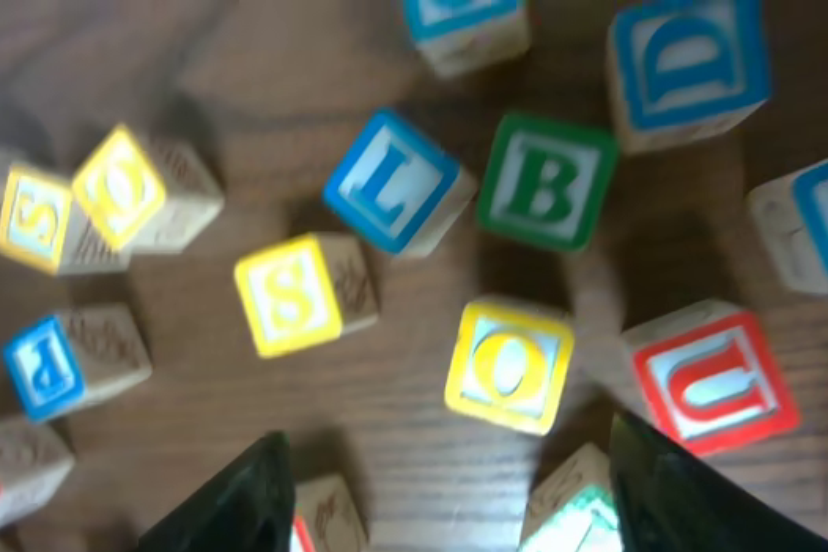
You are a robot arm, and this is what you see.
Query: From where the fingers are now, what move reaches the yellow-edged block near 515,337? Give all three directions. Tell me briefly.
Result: That's 0.021 m right, 0.002 m up and 0.044 m forward.
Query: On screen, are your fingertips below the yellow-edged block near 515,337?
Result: Yes.
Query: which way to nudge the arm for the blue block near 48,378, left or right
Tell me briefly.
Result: For the blue block near 48,378, it's left.
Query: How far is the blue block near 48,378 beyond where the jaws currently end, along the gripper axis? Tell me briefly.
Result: 0.075 m in the pointing direction.
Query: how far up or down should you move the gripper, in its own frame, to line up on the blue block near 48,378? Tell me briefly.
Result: The gripper should go 0.034 m down.
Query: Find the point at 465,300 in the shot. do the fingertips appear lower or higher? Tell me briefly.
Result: The fingertips are lower in the shot.
